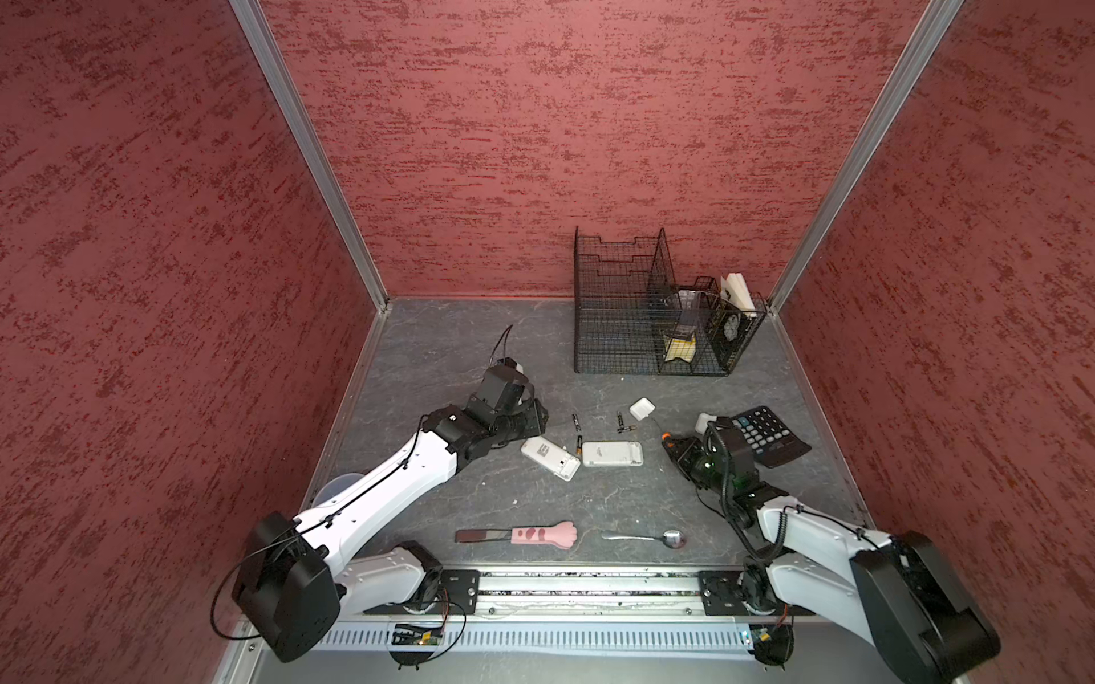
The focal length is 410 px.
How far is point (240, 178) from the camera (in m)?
0.729
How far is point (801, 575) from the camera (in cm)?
58.9
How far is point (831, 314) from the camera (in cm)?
103.2
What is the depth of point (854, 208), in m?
0.960
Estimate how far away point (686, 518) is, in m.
0.848
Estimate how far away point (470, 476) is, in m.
0.893
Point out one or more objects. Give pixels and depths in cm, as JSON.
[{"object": "white papers in basket", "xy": [733, 288], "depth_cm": 99.8}, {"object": "black wire basket", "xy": [632, 316], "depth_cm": 120.5}, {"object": "pink cat paw knife", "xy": [563, 535], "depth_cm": 79.6}, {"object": "metal spoon", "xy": [674, 539], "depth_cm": 79.4}]
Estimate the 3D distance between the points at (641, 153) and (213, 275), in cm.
84.5
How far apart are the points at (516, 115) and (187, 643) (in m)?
1.068
